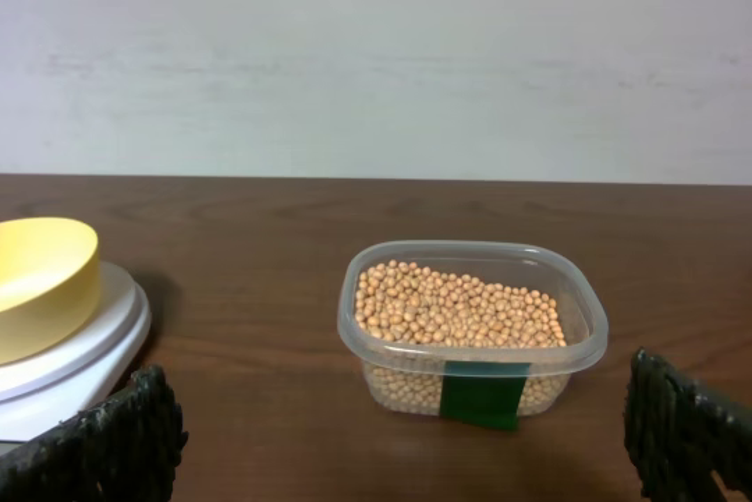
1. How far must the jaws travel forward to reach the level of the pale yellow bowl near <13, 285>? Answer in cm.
21.2 cm
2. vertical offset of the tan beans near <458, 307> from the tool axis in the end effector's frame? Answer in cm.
down 9.3 cm
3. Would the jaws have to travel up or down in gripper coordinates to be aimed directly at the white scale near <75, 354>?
down
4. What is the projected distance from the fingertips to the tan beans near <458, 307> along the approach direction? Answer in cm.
19.2 cm
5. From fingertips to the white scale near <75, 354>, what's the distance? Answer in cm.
27.6 cm
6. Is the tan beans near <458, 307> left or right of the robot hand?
right
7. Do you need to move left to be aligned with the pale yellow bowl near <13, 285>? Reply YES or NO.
YES
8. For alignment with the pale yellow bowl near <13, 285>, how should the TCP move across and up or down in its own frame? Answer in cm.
left 27.7 cm and down 8.9 cm
